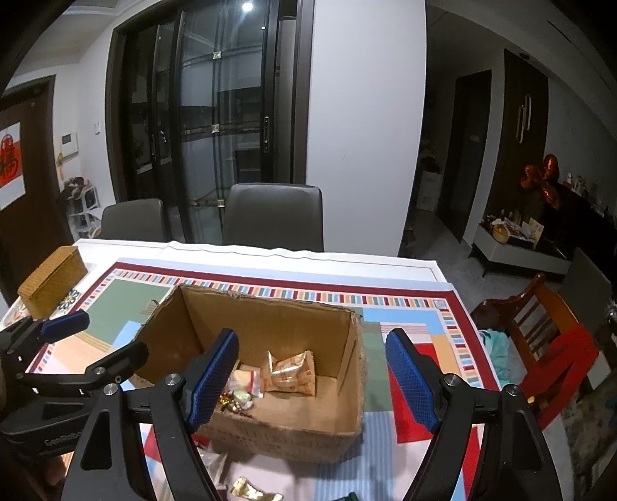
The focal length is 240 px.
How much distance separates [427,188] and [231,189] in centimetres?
304.1

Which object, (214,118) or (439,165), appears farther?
(439,165)

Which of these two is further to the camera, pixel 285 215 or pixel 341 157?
pixel 341 157

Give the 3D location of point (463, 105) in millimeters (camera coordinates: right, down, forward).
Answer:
(1944, -2054, 2063)

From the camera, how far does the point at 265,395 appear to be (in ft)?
0.986

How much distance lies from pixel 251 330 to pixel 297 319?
0.228ft

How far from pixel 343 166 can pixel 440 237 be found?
1883mm

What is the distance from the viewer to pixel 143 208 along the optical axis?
0.718 meters

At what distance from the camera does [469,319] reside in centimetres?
43.5

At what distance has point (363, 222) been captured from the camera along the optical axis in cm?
134.8

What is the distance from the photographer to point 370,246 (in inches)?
56.39

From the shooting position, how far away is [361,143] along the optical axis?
1098 millimetres

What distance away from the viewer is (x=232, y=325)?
298mm

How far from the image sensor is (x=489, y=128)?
1.626 meters

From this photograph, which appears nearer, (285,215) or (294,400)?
(294,400)

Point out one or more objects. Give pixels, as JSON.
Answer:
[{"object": "ceiling light", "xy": [246, 7]}, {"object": "wooden chair", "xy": [540, 331]}, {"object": "red paper sign", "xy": [9, 163]}, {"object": "low white sideboard", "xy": [521, 251]}]

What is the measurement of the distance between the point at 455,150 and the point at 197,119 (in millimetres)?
2985

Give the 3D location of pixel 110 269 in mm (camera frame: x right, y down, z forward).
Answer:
(-615, 13, 534)
